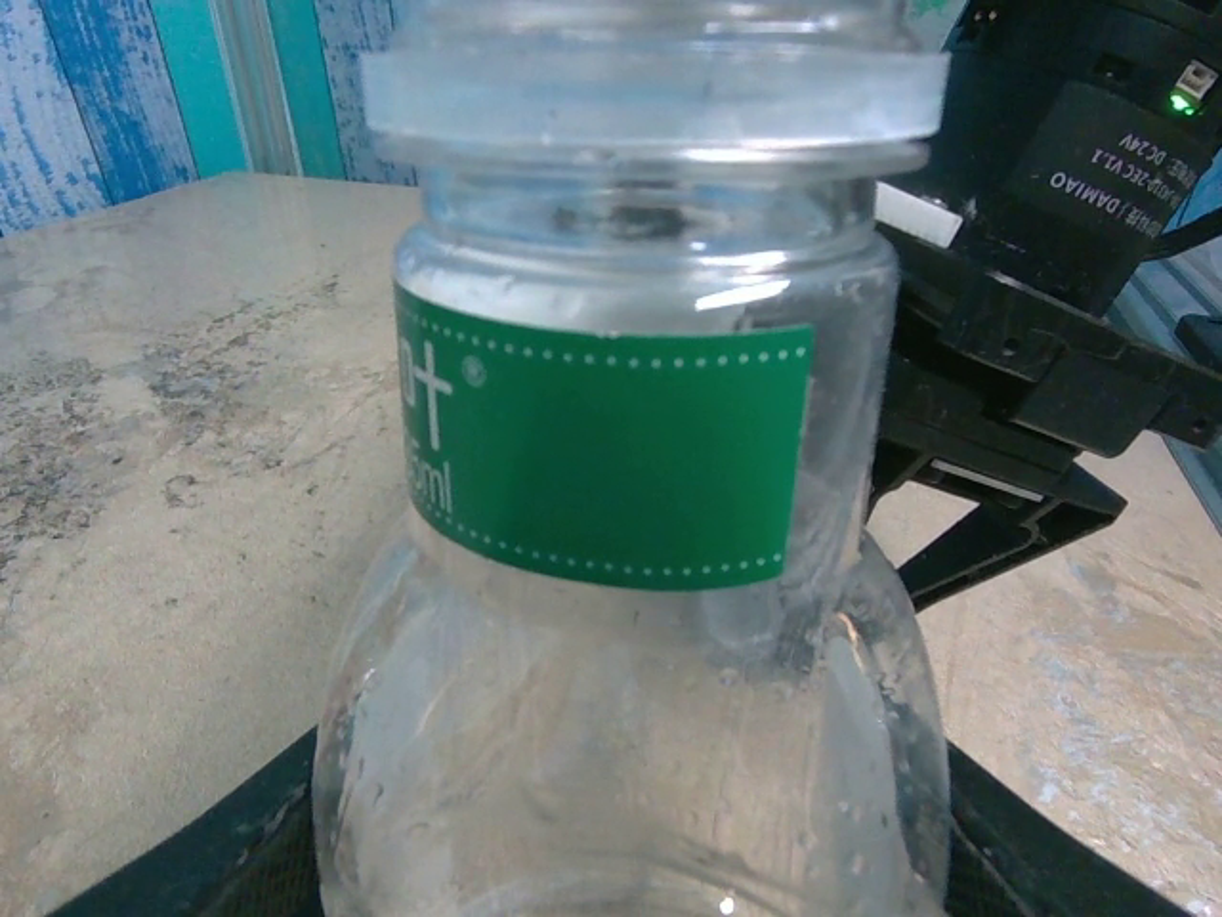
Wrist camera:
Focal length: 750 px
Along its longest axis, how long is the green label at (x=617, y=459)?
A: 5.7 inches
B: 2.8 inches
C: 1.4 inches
C
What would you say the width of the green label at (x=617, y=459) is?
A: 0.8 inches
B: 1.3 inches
A
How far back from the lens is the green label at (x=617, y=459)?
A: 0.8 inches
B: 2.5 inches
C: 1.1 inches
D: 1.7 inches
B
